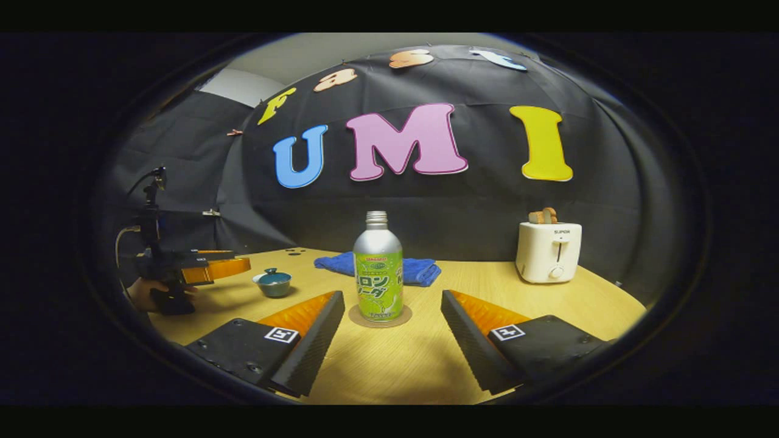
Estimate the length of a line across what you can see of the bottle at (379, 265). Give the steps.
Real size ≈ 6.6 cm
Edges: (355, 268), (402, 264)
Apparent size = √((402 - 355)² + (268 - 264)²) = 47 px
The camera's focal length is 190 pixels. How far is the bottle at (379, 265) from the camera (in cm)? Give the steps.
Distance from the camera = focal length × real size / apparent size = 190 × 6.6 / 47 = 26.7 cm
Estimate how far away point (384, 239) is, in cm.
25.6
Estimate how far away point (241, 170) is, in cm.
78.5
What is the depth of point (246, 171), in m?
0.822
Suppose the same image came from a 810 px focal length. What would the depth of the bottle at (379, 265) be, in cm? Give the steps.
Distance from the camera = focal length × real size / apparent size = 810 × 6.6 / 47 = 113.7 cm
